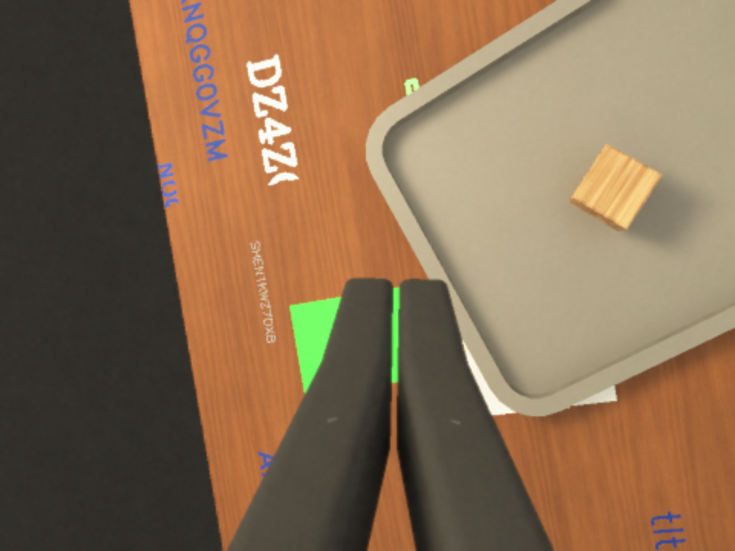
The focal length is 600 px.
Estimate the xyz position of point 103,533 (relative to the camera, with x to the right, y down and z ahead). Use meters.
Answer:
(-0.274, 0.268, 0.633)

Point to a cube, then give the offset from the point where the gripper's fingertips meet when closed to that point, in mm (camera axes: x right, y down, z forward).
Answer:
[614,189], offset (84, -41, 101)

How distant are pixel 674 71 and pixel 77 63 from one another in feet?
2.284

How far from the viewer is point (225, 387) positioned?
0.928ft

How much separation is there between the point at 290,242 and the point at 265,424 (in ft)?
0.278

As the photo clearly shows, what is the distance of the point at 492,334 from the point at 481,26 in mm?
128

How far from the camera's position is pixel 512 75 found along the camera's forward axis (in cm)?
24.2

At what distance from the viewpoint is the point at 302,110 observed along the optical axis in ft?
0.883

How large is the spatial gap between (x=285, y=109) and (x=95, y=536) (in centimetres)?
54.6

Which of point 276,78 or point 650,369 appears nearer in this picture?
point 650,369

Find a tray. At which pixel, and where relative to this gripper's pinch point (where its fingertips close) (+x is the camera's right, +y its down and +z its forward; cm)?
(715, 221), offset (12.8, -3.1, 11.3)

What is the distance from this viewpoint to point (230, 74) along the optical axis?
277mm

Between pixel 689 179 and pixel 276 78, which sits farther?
pixel 276 78

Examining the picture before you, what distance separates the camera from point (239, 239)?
0.279m

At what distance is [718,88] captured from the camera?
22.3 cm

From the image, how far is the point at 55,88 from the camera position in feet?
2.229

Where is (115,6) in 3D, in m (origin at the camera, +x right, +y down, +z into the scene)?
(-0.335, -0.358, 0.813)

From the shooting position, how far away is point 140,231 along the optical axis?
0.780 m
